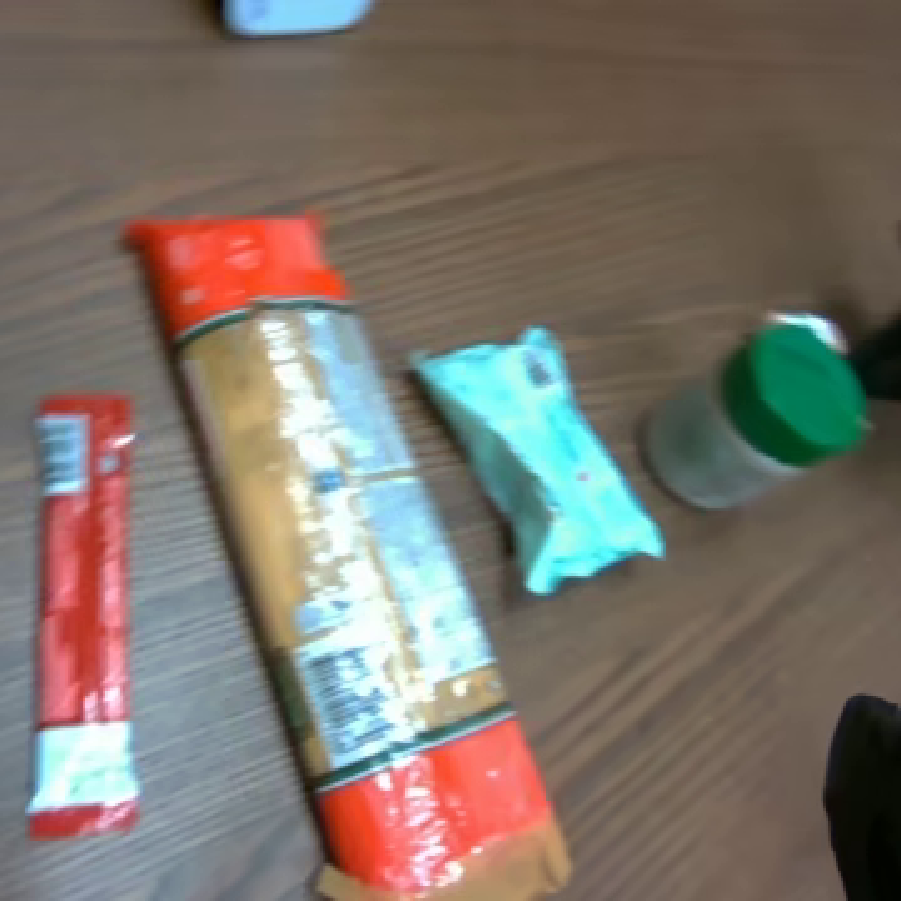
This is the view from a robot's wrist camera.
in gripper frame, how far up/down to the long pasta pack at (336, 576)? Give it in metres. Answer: Down by 0.103 m
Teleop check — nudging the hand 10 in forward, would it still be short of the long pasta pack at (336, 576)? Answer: No
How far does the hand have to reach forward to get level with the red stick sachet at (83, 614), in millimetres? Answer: 159 mm
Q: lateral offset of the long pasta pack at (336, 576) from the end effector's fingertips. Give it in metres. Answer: Left by 0.019 m
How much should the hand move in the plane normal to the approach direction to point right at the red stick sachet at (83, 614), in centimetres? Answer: Left by 10.6 cm, down by 10.4 cm
